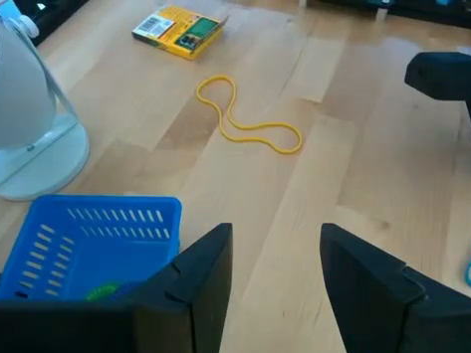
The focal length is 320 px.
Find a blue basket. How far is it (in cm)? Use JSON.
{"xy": [96, 242], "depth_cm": 27.8}
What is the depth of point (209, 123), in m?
0.35
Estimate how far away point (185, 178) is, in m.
0.31
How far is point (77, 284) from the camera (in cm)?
26.0
